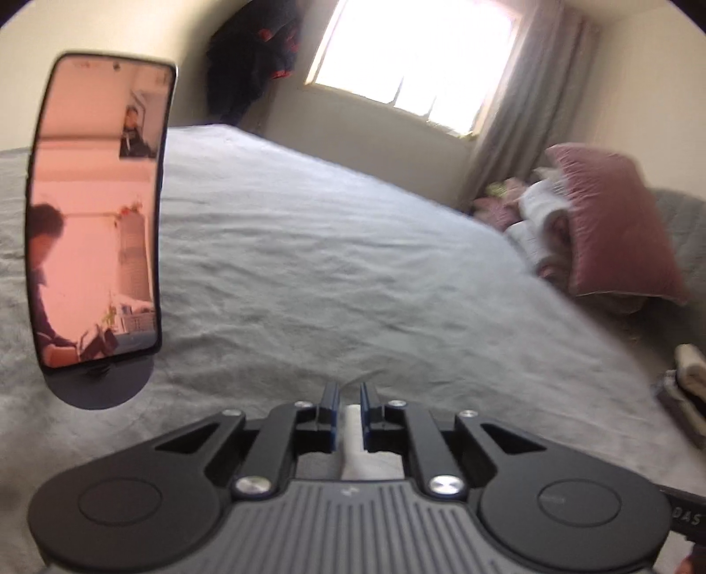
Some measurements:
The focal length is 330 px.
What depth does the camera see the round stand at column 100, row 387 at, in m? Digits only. 0.157
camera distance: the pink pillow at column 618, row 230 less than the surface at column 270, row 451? No.
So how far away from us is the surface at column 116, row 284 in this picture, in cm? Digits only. 13.4
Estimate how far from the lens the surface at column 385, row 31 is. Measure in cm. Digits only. 187.8
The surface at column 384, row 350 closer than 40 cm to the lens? Yes.
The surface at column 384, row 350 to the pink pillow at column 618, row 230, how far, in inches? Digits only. 34.3
